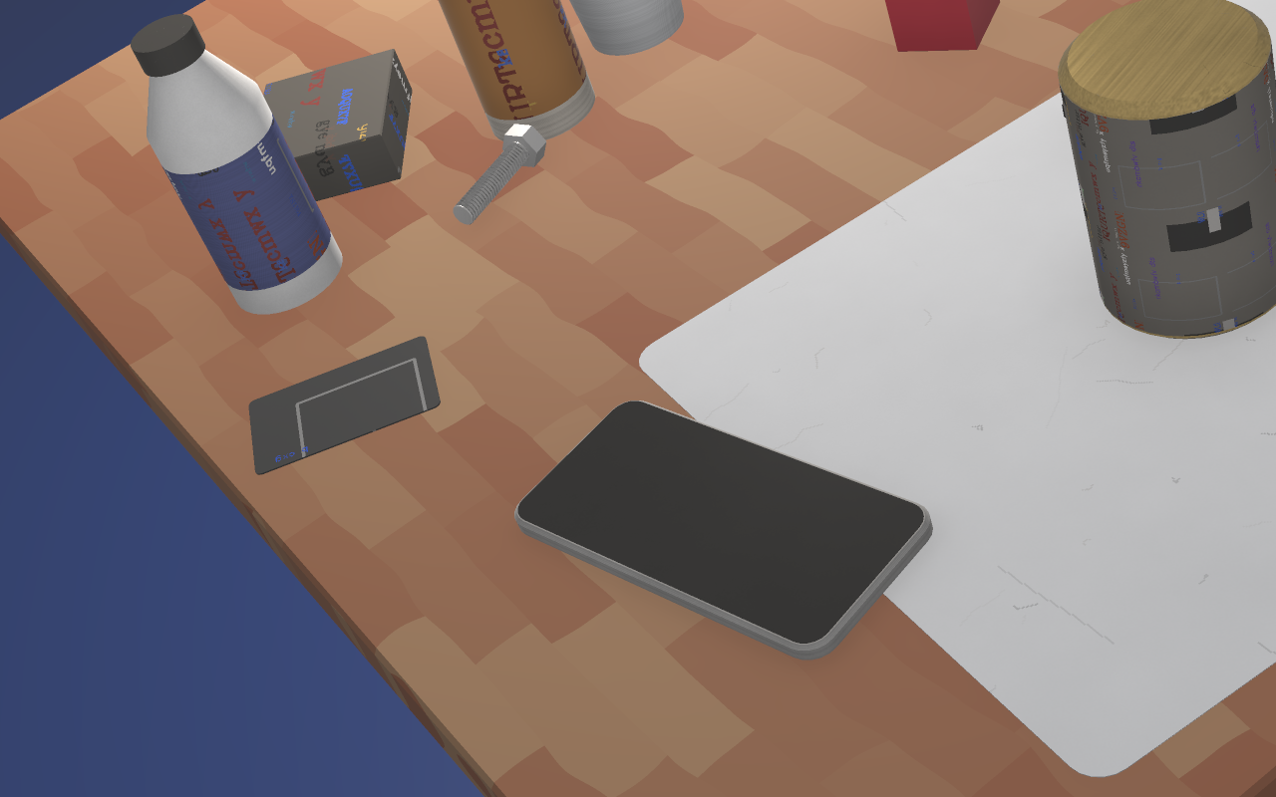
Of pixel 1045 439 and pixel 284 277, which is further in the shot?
pixel 284 277

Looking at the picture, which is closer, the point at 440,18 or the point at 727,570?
the point at 727,570

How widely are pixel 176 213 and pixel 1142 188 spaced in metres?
0.546

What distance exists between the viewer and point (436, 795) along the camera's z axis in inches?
63.23

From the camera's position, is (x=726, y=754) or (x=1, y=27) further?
(x=1, y=27)

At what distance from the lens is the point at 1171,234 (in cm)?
72.1

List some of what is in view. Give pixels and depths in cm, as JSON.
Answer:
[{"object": "card", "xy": [342, 404], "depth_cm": 88.5}, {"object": "bolt", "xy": [512, 157], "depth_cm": 97.3}]

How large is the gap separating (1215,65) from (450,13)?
40.4cm

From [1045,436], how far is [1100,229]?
0.080m

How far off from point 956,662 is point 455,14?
0.442 m

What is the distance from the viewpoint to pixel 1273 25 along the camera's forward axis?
89.0 cm

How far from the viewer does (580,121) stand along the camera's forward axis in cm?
100.5

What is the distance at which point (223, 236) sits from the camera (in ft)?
3.049

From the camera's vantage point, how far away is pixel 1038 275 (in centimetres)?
81.1

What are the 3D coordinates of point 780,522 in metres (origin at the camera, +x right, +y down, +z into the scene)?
(0.052, 0.046, 0.738)

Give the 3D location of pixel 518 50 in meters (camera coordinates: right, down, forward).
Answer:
(-0.058, -0.168, 0.968)

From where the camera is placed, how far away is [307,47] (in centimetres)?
115.4

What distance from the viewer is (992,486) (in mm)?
731
